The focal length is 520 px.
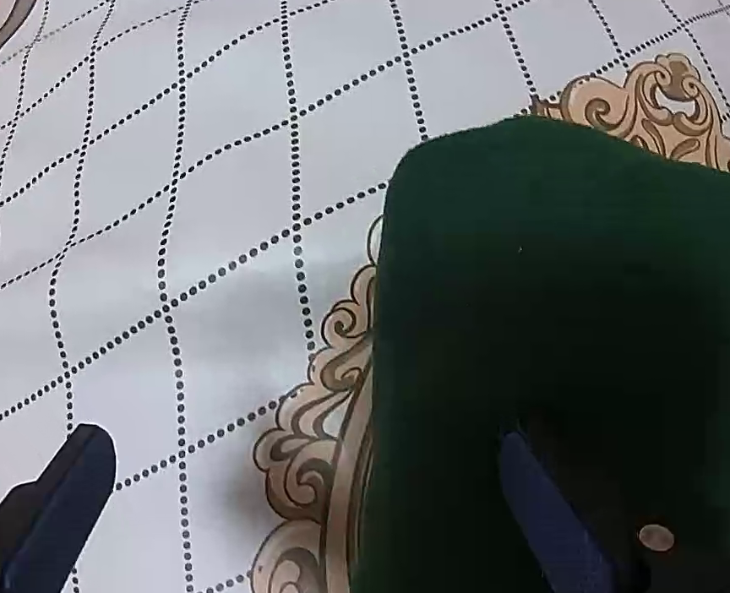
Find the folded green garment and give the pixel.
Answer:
(622,385)

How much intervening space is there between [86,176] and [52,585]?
203 millimetres

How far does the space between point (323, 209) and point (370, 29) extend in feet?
0.330

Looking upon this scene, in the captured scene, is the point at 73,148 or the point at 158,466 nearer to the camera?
the point at 158,466

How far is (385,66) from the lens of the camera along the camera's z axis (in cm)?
22.1

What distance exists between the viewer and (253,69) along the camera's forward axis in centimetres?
22.6

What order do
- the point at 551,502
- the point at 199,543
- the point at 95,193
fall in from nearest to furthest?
the point at 551,502 → the point at 199,543 → the point at 95,193

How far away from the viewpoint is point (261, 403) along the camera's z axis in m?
0.192

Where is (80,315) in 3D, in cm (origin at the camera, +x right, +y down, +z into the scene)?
(-11.9, 0.9, 19.6)

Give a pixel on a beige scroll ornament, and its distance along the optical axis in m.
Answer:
(650, 111), 0.207 m

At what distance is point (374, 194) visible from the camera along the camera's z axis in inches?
7.99

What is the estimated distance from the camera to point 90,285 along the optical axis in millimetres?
197

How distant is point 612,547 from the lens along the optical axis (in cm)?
6.8

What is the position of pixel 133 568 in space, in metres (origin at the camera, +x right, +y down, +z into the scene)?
(-0.091, 0.112, 0.175)

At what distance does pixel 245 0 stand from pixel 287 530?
25.5 cm

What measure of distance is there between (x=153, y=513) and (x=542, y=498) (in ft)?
0.512

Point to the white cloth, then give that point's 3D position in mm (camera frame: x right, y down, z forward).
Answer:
(215, 115), at (-67, -83, 221)

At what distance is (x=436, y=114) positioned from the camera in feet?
0.699

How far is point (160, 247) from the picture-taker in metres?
0.200

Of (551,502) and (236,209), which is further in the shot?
(236,209)
